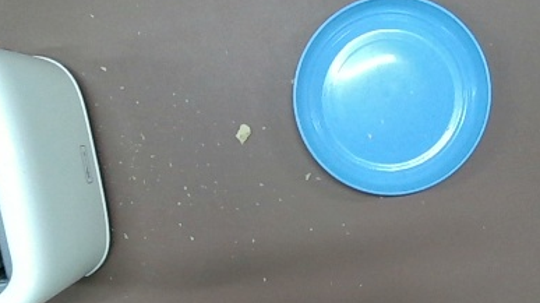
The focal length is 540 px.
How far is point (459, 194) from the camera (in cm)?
57.6
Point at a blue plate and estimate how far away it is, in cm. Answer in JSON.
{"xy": [394, 83], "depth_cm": 55.3}
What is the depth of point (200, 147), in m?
0.57
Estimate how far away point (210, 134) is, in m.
0.56
